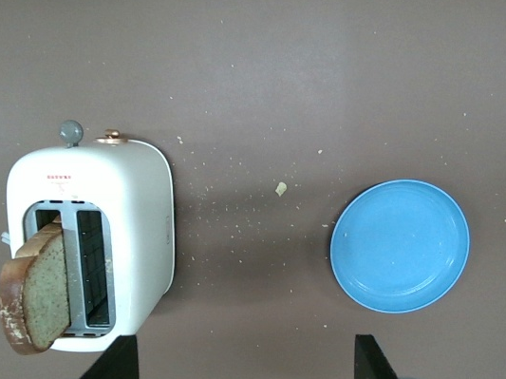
* **approach-axis distance from the fingertips to the toast slice near (32, 292):** 6.2 in
* **offset from gripper axis to the toaster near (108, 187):** left: 5.9 in and up: 2.4 in
* **fingertips to the toaster along approach axis:** 8.0 in
* **gripper tip distance to the blue plate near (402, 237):** 16.7 in
* **the toast slice near (32, 292) L/R of the jaws:** left
